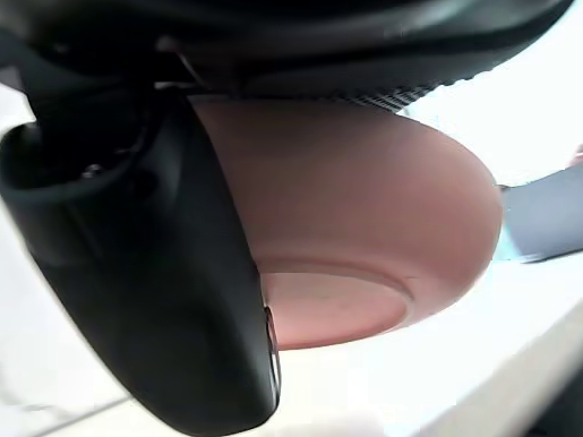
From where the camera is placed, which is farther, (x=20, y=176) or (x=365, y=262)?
(x=365, y=262)

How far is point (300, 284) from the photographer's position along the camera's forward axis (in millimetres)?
91

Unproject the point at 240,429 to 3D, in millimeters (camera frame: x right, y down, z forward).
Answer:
(-13, 52, 85)

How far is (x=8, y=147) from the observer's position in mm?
48

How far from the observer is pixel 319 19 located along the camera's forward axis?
4.6 cm

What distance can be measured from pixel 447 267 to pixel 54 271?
9.1cm

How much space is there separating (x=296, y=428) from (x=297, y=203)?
154mm

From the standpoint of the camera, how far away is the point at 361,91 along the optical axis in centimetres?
6.5

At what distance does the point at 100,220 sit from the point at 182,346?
0.099 ft

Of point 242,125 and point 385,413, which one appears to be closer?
point 242,125

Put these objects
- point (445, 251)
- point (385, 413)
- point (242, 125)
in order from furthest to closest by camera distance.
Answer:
point (385, 413)
point (445, 251)
point (242, 125)

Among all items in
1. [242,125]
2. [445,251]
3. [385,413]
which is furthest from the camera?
[385,413]

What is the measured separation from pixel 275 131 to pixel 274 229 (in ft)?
0.071

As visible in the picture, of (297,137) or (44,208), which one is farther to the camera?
(297,137)

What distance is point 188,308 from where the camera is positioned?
0.060 metres

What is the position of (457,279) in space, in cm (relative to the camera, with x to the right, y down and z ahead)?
(4.7, 1.7, 10.0)

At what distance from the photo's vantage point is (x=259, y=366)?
0.252 feet

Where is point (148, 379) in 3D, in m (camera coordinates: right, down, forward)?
(-0.029, 0.032, 0.068)

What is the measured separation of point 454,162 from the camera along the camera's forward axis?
0.280 ft

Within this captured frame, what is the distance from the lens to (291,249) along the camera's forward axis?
0.263 feet

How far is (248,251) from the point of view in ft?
0.240

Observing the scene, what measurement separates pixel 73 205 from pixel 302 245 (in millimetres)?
48

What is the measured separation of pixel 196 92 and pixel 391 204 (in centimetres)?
5.0
